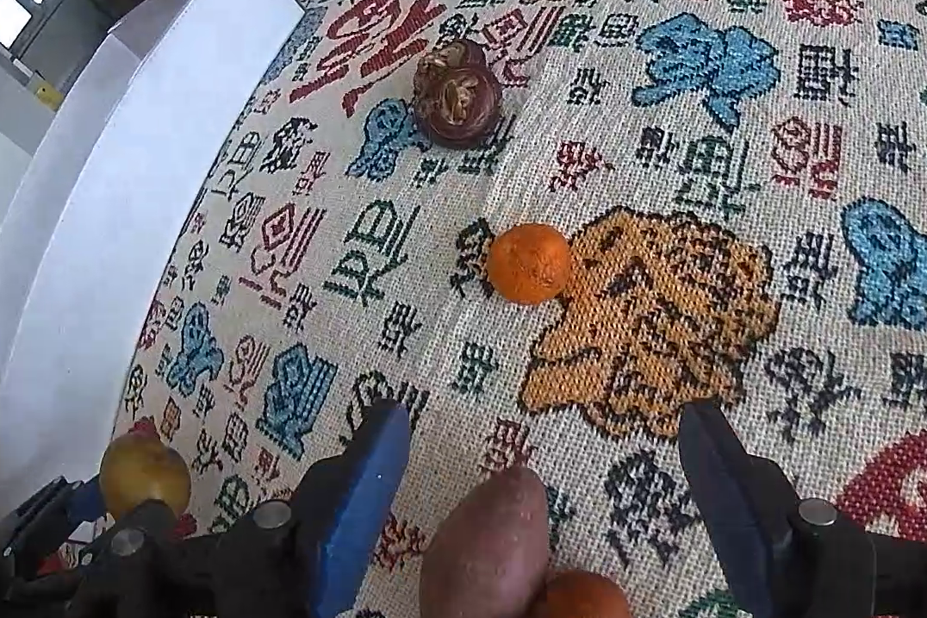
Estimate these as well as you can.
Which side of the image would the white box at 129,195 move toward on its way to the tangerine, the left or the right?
Right.
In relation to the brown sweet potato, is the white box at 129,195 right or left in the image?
Left.
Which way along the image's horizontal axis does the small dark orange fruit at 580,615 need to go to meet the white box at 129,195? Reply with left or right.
Left.
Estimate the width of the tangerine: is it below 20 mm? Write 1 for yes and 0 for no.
0
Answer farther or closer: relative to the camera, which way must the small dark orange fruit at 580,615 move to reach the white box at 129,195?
Farther.
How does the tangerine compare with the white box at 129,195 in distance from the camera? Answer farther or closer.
Closer.
